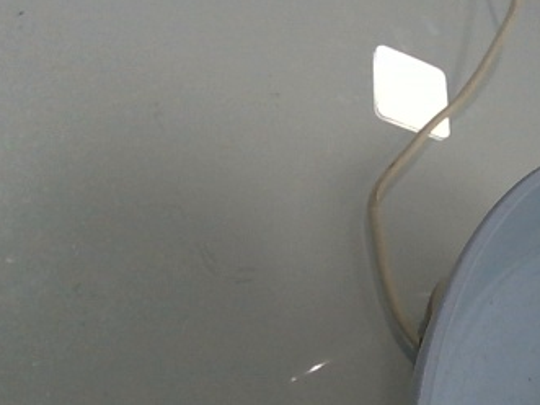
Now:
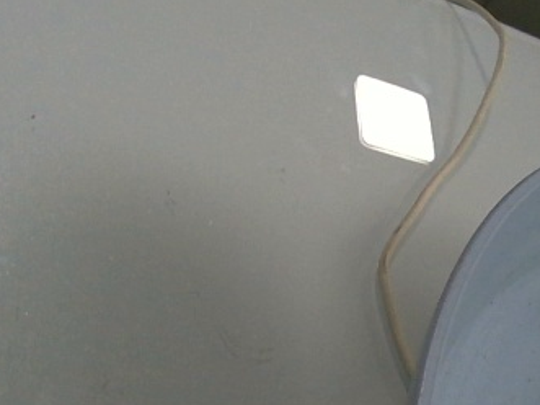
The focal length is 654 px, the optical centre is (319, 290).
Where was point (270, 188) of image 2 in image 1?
[263, 111]
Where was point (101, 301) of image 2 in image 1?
[79, 204]
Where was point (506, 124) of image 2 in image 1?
[515, 74]
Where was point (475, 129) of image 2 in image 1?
[482, 74]
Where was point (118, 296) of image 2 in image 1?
[96, 201]
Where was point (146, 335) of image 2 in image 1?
[122, 242]
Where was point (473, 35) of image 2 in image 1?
out of view
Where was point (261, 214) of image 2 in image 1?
[252, 136]
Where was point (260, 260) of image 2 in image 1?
[247, 181]
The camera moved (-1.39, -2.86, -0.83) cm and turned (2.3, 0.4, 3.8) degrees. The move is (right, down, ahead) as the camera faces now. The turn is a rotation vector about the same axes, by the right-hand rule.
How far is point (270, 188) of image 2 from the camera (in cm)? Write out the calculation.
In image 1: (263, 111)
Lens distortion: small
Corrected for the turn = (263, 111) rotated by (-2.3, -0.4, -3.8) degrees = (248, 143)
Parallax in y = 143 - 188 = -45 px
Pixels from centre = 143 - 290 = -147 px
Depth = (focal length * move down - pixels from centre * move ahead) / parallax = (654 * (-2.86) - (-147) * (-0.83)) / (-45) = (-1870.44 - 122.01) / (-45) = -1992.45 / (-45) = 44.3 cm
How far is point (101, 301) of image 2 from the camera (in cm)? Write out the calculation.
In image 1: (79, 204)
Lens distortion: small
Corrected for the turn = (79, 204) rotated by (-2.3, -0.4, -3.8) degrees = (70, 247)
Parallax in y = 247 - 301 = -54 px
Pixels from centre = 247 - 290 = -43 px
Depth = (focal length * move down - pixels from centre * move ahead) / parallax = (654 * (-2.86) - (-43) * (-0.83)) / (-54) = (-1870.44 - 35.69) / (-54) = -1906.13 / (-54) = 35.3 cm
